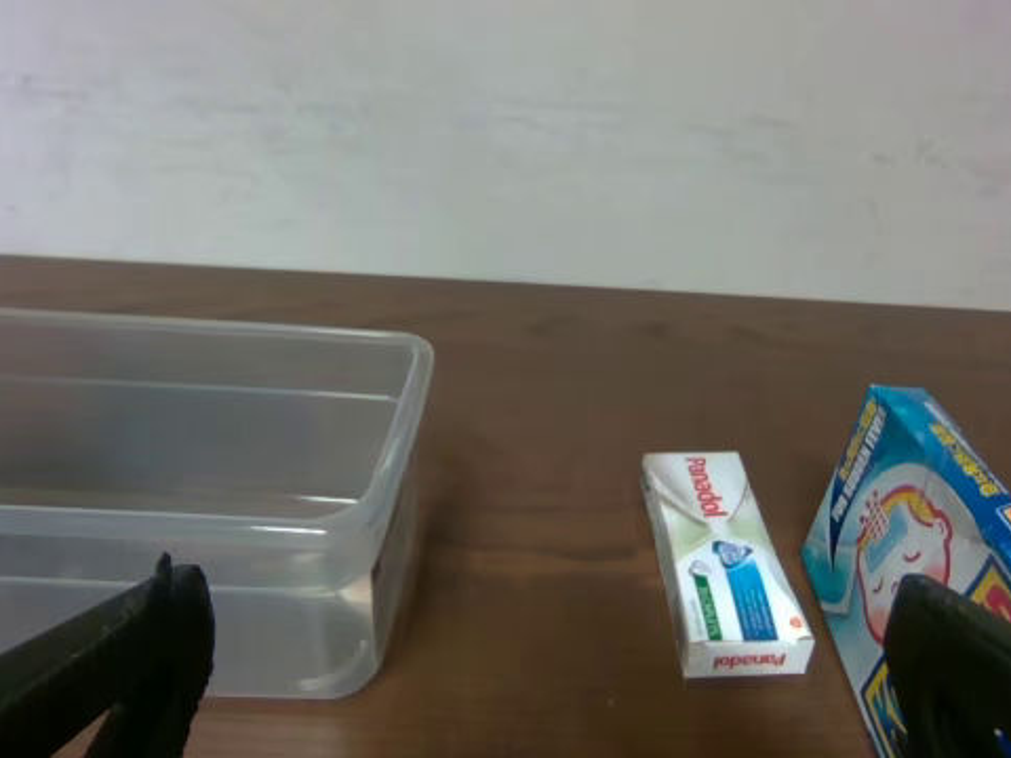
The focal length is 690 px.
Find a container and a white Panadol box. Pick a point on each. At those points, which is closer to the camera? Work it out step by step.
Container: at (201, 441), depth ≈ 33.9 cm
White Panadol box: at (744, 632), depth ≈ 27.1 cm
Compare the depths: 27.1 < 33.9
Closer to the camera: white Panadol box
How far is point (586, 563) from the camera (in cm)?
33.2
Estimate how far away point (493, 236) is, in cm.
59.6
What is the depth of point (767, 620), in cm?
27.5
